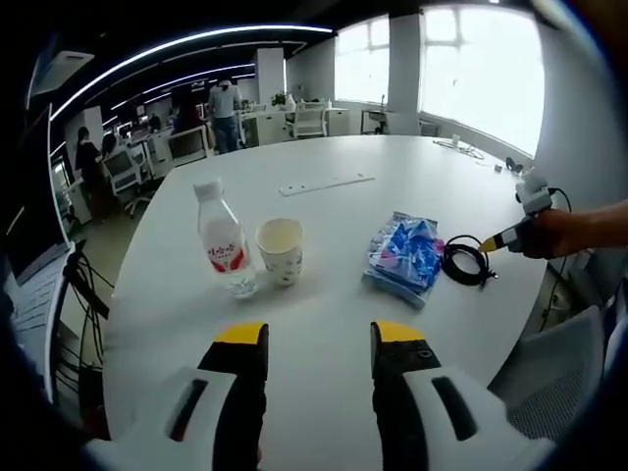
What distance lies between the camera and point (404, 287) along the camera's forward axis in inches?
10.39

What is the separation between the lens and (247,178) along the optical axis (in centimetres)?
62.8

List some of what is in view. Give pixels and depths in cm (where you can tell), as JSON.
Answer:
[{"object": "paper cup", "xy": [281, 251]}, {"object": "grey chair", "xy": [559, 378]}, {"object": "clear water bottle", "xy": [222, 242]}, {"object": "white round table", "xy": [324, 324], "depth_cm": 24.9}, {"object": "long white strip", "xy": [324, 185], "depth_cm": 56.2}, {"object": "blue tissue pack", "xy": [404, 256], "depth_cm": 29.5}]

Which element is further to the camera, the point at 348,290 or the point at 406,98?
the point at 406,98

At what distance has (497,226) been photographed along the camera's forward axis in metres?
0.422

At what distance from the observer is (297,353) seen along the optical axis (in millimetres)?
215

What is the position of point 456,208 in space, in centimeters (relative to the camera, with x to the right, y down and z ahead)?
(38.1, -7.0, 48.4)

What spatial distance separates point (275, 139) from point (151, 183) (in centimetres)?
206.1

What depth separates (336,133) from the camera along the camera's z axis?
10.797 ft

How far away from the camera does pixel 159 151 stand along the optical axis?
3.557m

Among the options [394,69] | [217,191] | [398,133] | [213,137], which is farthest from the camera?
[394,69]

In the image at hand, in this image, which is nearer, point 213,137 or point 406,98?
point 213,137

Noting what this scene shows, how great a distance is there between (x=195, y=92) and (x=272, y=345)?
3.460 meters

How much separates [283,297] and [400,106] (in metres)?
3.366

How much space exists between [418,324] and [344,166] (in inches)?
23.01

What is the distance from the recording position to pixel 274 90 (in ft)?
15.751

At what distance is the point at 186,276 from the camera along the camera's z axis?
303mm

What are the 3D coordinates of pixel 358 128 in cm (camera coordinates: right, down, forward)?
(76.9, -209.6, 369.7)
